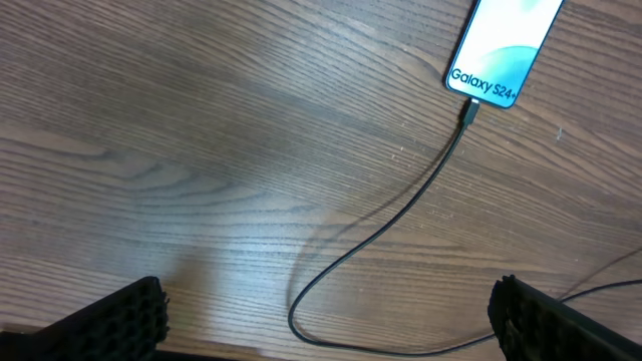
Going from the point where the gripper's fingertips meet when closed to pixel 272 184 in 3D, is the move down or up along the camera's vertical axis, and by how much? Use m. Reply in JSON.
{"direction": "up", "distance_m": 0.031}

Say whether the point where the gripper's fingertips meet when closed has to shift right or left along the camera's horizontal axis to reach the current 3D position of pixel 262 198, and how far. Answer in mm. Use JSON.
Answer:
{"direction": "left", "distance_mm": 54}

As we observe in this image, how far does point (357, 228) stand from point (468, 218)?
0.123 meters

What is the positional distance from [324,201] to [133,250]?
0.599 feet

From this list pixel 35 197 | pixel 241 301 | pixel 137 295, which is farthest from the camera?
pixel 241 301

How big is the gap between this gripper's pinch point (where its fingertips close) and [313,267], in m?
0.249

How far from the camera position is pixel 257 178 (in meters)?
0.295

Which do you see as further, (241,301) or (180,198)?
(241,301)

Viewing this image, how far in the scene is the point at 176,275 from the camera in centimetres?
31.6

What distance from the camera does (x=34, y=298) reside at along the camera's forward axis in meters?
0.299

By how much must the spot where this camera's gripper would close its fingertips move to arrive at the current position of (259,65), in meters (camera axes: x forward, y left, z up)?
(0.167, 0.049, 0.127)

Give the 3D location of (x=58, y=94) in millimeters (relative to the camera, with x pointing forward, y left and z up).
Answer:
(246, 201, 66)

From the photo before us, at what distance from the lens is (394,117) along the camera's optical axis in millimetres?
296

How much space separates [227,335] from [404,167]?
25.9 centimetres

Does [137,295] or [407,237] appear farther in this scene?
[407,237]

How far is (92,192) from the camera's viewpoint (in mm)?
275

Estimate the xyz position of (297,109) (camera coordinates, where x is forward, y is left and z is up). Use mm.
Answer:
(279, 21, 61)

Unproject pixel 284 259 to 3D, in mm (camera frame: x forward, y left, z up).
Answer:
(329, 38, -79)

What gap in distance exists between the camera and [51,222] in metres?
0.278

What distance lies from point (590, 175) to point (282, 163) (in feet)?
1.110

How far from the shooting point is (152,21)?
0.787 ft

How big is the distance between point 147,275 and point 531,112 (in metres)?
0.404

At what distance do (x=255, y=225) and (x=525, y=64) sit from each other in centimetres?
28.6

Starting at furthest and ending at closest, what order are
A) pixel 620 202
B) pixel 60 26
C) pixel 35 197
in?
pixel 620 202 → pixel 35 197 → pixel 60 26

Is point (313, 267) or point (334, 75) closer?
point (334, 75)

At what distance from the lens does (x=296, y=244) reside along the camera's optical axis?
326mm

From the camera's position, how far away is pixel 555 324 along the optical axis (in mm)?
73
